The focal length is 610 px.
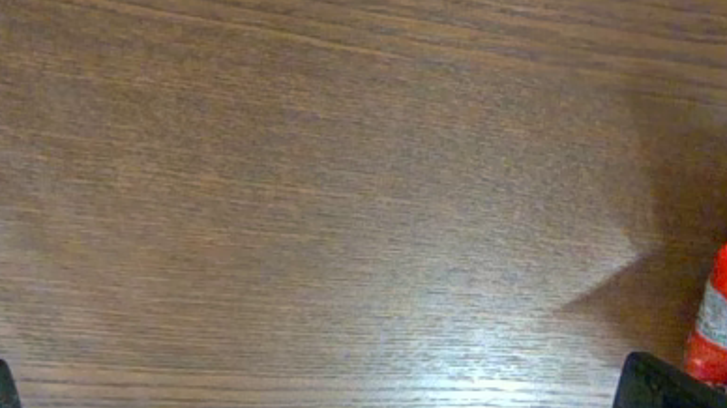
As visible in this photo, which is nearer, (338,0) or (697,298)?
(338,0)

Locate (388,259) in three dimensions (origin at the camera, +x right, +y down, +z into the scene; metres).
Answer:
(0.009, 0.021, 0.239)

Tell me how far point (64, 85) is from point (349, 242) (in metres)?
0.116

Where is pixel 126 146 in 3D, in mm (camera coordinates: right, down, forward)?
(-83, -20, 208)

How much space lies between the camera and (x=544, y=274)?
0.252 metres

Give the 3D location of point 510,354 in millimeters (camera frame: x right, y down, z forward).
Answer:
(61, 63, 264)

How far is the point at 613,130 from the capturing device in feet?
0.765

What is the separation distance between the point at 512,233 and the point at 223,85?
124 millimetres

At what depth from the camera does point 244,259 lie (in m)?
0.230

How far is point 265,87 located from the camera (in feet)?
0.682

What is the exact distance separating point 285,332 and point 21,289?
10.2cm

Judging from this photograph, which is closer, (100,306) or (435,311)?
(100,306)

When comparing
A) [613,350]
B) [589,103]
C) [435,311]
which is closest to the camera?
[589,103]

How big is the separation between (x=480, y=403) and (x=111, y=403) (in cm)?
15.6

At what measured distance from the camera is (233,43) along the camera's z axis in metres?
0.201

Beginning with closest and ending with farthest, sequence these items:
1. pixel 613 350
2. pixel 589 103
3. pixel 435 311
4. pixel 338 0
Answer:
pixel 338 0 → pixel 589 103 → pixel 435 311 → pixel 613 350

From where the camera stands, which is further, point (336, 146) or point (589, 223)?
point (589, 223)

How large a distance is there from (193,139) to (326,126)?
1.86 inches

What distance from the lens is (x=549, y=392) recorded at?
27.5 cm

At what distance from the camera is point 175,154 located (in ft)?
0.694

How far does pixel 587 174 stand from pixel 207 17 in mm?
152

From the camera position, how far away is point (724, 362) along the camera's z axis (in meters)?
0.236

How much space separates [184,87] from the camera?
204mm
